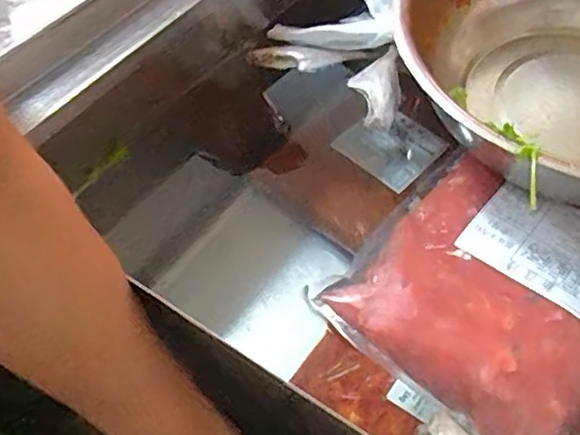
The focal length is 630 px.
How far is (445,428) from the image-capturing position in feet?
1.13

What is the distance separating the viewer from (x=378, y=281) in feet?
1.30

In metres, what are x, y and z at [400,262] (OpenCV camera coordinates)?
(0.076, 0.030, 0.417)

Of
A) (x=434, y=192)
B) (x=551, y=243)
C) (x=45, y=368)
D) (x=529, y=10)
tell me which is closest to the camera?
(x=45, y=368)

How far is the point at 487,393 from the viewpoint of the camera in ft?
1.16

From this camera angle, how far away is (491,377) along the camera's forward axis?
35.7 centimetres

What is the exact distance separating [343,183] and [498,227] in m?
0.20

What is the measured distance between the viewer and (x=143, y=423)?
1.120ft

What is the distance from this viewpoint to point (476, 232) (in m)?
0.42

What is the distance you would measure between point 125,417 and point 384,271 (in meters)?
0.17

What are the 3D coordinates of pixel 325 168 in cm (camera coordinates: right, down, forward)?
(3.7, -4.6, 60.4)

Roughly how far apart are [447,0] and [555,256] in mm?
249

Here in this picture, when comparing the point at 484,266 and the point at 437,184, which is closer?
the point at 484,266

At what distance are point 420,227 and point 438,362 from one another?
10.3 centimetres

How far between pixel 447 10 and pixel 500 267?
0.24 metres

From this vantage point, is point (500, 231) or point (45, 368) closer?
point (45, 368)

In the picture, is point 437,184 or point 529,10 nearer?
point 437,184

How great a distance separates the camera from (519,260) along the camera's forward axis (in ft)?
1.32

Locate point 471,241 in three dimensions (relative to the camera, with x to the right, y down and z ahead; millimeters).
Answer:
(126, 17, 421)

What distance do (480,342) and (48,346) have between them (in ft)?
0.78

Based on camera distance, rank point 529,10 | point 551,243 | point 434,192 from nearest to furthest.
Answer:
point 551,243 → point 434,192 → point 529,10

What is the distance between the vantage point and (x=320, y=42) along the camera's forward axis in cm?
54.9

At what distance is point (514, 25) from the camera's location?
0.56m
